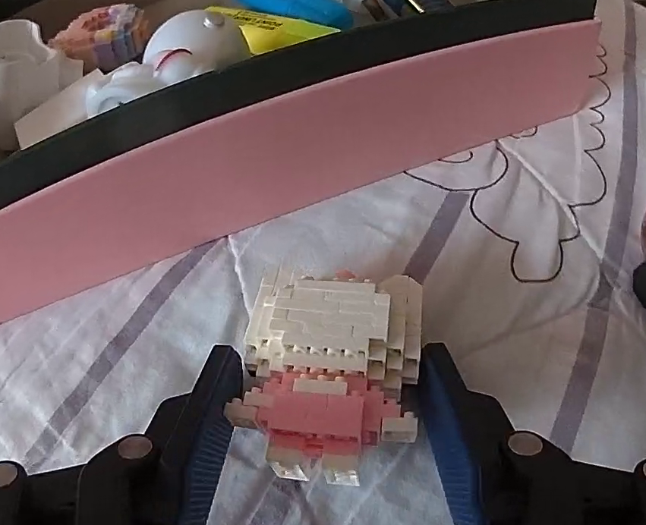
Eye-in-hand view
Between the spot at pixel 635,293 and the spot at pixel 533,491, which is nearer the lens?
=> spot at pixel 533,491
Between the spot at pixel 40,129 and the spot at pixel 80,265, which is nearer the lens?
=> spot at pixel 80,265
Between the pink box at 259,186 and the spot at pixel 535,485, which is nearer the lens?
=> spot at pixel 535,485
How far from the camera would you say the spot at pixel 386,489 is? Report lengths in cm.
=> 10.3
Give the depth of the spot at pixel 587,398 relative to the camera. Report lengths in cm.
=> 10.7
